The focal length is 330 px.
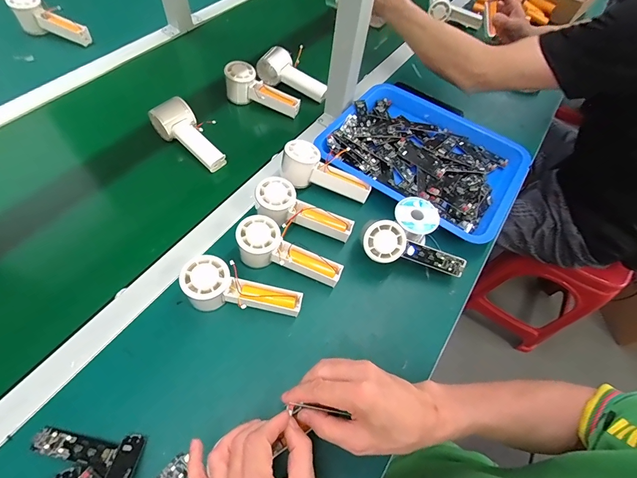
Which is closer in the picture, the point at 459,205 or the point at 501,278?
the point at 459,205

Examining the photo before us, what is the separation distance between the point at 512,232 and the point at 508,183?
304 millimetres

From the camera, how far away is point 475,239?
0.49 metres

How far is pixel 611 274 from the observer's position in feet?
2.95

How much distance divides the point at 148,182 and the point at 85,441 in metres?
0.78

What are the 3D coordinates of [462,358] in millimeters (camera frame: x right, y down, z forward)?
(561, 467, 1282)

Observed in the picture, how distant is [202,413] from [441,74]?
768mm

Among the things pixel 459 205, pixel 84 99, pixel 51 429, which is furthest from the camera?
pixel 84 99

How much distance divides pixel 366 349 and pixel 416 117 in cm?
48.4

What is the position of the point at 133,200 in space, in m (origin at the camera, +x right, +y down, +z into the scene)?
(-0.544, -0.114, 0.971)

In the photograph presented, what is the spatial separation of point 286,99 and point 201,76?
0.40 m

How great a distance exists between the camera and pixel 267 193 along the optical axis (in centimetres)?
47.6

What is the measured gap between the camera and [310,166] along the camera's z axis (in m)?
0.52

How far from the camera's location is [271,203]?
1.540ft

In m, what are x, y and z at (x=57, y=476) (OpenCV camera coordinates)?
(-0.253, 0.231, 0.322)

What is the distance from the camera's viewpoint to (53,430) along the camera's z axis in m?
0.36

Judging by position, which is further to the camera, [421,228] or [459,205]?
[459,205]

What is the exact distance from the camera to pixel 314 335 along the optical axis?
43.6cm

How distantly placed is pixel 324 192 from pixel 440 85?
43.6 centimetres

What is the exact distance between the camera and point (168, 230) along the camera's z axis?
1.01m

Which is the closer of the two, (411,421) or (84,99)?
(411,421)

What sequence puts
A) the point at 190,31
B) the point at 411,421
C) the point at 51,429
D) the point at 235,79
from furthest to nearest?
the point at 190,31, the point at 235,79, the point at 51,429, the point at 411,421

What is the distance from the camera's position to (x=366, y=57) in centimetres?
96.9
